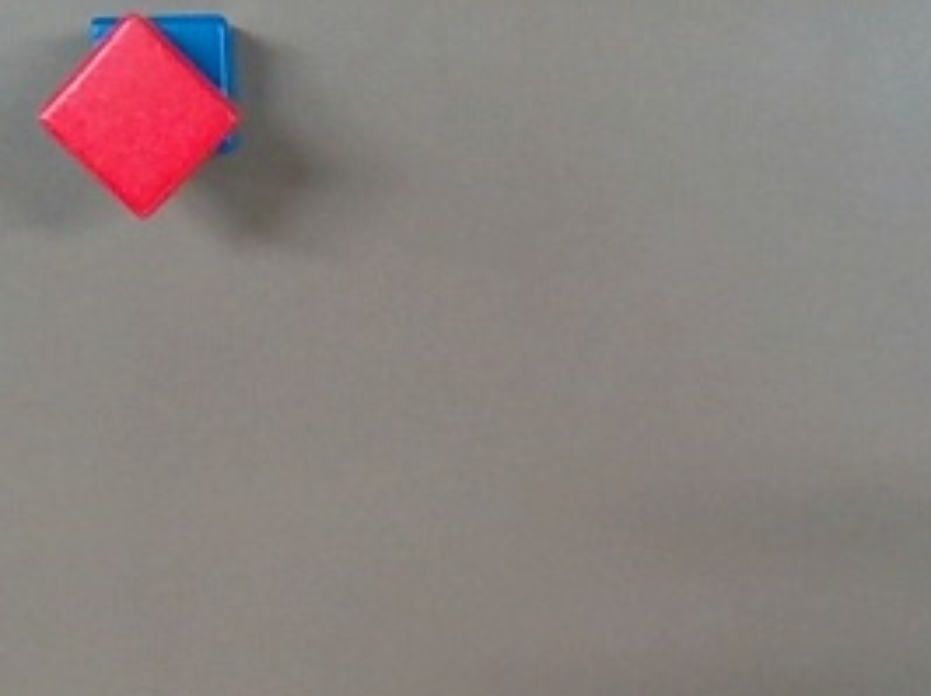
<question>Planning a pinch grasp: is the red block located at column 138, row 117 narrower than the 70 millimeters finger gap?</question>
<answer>Yes.</answer>
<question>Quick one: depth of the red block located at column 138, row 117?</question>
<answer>46.2 centimeters.</answer>
